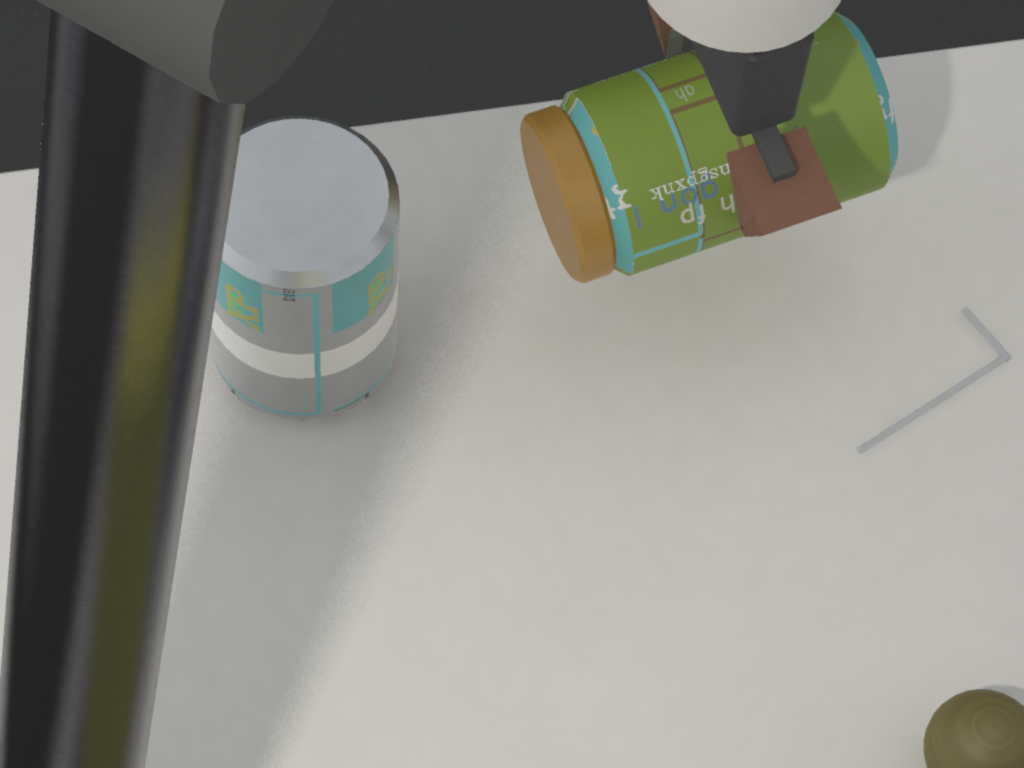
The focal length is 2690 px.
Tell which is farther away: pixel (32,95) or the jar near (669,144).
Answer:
Pixel (32,95)
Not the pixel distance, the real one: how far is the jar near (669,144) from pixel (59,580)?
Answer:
43.2 cm
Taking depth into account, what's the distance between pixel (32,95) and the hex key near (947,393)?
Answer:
96.4 cm
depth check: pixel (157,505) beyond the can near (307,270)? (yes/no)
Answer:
No
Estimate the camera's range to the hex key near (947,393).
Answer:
107.4 cm
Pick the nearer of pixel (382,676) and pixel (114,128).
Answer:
Pixel (114,128)
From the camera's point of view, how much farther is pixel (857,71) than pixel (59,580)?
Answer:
38.7 cm
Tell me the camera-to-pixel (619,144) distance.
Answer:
99.9 cm
